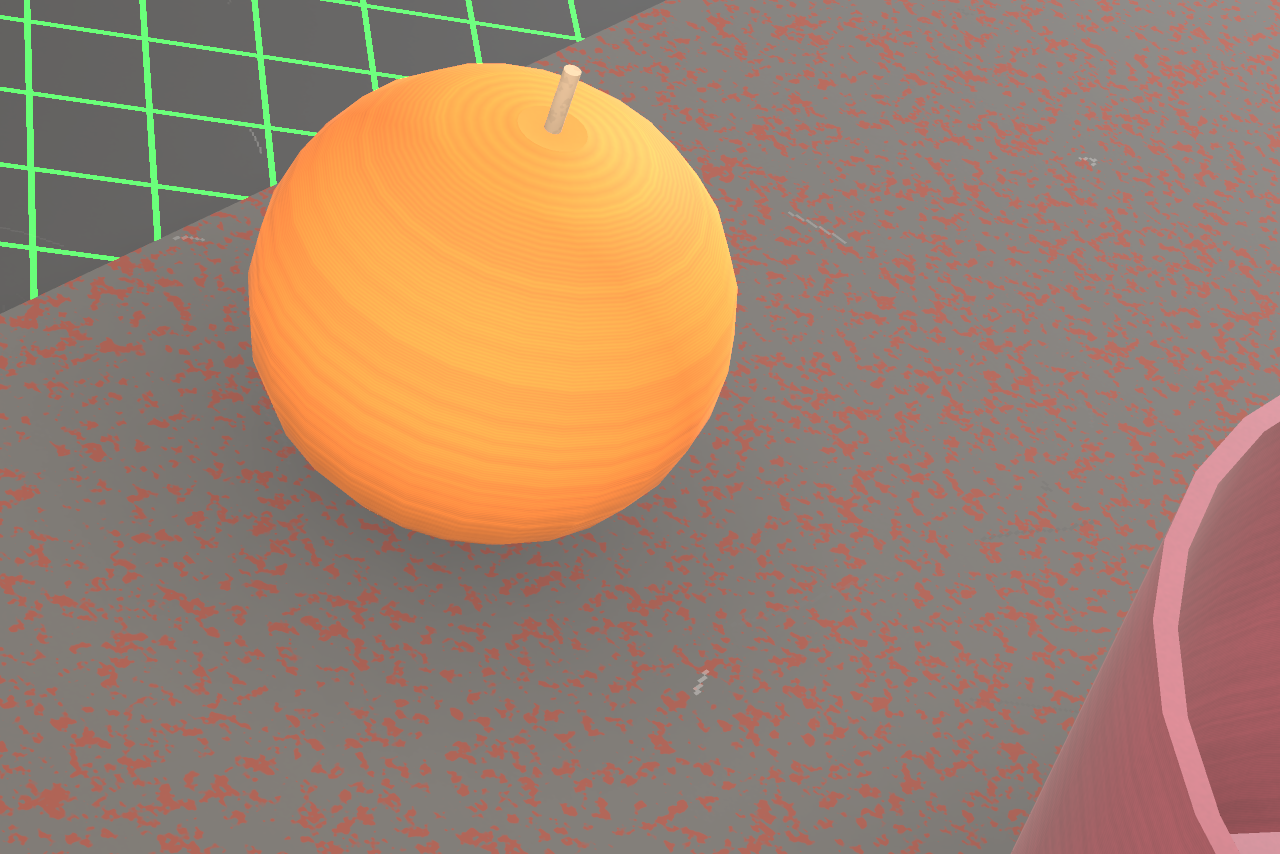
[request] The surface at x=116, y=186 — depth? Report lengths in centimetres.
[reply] 56.0 centimeters
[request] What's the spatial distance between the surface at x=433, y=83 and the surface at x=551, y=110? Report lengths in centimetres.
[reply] 2.0 centimeters
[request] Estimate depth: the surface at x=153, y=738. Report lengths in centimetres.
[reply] 47.3 centimeters
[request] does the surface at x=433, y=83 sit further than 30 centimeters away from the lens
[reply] yes
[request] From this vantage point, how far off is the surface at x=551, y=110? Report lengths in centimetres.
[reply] 48.7 centimeters
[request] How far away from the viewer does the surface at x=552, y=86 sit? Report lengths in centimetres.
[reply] 50.0 centimeters
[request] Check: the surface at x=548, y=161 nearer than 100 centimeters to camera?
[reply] yes
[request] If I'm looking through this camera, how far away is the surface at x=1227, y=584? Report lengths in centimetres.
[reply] 46.2 centimeters
